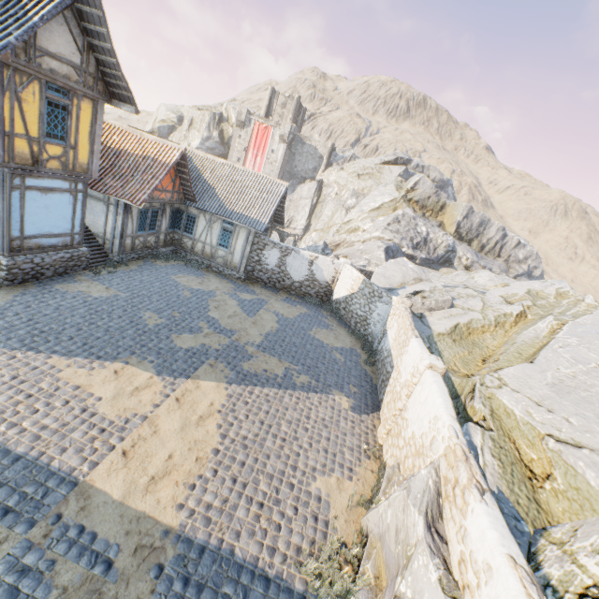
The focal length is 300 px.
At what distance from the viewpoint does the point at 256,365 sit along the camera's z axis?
1126 centimetres

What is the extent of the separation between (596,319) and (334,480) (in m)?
14.4

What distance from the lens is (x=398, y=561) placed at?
17.4 ft

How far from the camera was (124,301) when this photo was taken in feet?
40.2

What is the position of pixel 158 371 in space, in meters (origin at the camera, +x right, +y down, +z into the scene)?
(-4.36, 2.22, 9.27)

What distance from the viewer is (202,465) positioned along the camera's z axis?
6.95m

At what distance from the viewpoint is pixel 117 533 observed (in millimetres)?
5281

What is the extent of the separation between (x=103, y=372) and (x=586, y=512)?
11.9 metres

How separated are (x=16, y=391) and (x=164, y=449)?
378 centimetres

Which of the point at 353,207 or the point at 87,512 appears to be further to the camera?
the point at 353,207

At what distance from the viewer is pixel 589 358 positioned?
1059cm

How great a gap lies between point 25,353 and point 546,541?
12644 mm

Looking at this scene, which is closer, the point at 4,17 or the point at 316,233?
the point at 4,17

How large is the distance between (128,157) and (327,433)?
50.7ft

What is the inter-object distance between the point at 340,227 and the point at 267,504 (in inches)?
1391

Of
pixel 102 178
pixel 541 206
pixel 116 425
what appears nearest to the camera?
pixel 116 425

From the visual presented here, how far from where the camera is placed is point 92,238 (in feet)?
48.8

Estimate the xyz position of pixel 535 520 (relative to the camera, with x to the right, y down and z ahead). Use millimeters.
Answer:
(4821, 4515, 6109)

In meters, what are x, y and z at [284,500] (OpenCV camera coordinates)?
(-0.35, 4.58, 6.83)

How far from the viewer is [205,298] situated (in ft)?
49.4

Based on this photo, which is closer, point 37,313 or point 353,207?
point 37,313

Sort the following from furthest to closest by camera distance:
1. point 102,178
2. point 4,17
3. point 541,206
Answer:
point 541,206
point 102,178
point 4,17

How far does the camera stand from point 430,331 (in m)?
14.0
